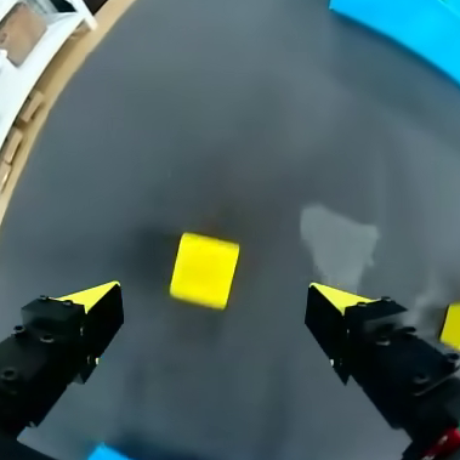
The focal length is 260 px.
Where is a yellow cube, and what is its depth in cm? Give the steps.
Location: (205, 263)
Edges: (174, 264), (232, 277)
Apparent size = √((232 − 174)² + (277 − 264)²) = 59 px
Real size ≈ 3.0 cm
Depth = focal length × real size / apparent size = 260 × 3.0 / 59 = 13.2 cm
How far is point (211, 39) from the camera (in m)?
0.185
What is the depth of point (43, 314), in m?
0.067
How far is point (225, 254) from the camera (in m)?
0.124
